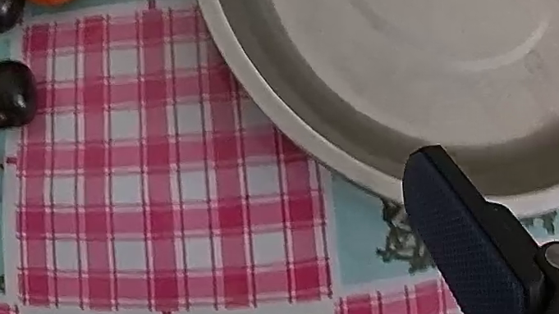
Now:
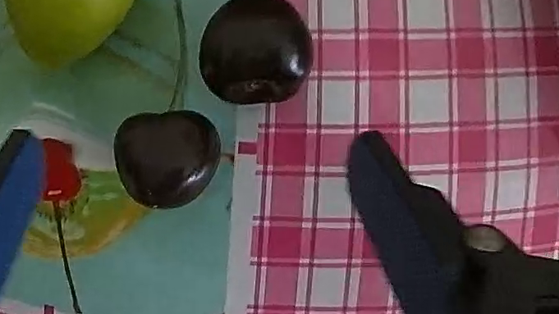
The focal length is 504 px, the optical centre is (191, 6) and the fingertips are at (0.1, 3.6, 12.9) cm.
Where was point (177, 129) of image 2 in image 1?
out of view
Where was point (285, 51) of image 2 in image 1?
[15, 94]
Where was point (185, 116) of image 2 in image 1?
out of view
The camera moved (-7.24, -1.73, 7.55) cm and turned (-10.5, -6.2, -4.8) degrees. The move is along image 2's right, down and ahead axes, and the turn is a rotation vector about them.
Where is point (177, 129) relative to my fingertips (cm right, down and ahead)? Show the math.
Same point in image 1: out of view, so can't triangulate
Estimated depth: about 12.1 cm
Right of the camera = (x - centre x) * depth / focal length = (177 - 191) * 12.1 / 504 = -0.3 cm
Down from the camera = (y - centre y) * depth / focal length = (129 - 6) * 12.1 / 504 = 3.0 cm
From the fingertips = (right, down, depth) - fingertips = (-0.3, 3.0, 12.1) - (0.1, 3.6, 12.9) = (-0.4, -0.6, -0.8) cm
Would the fingertips close on that exact spot? yes
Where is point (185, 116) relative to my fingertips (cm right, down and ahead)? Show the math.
Same point in image 1: out of view, so can't triangulate
Estimated depth: about 12.5 cm
Right of the camera = (x - centre x) * depth / focal length = (185 - 191) * 12.5 / 504 = -0.1 cm
Down from the camera = (y - centre y) * depth / focal length = (116 - 6) * 12.5 / 504 = 2.7 cm
From the fingertips = (right, down, depth) - fingertips = (-0.1, 2.7, 12.5) - (0.1, 3.6, 12.9) = (-0.2, -0.9, -0.4) cm
Would the fingertips close on that exact spot? yes
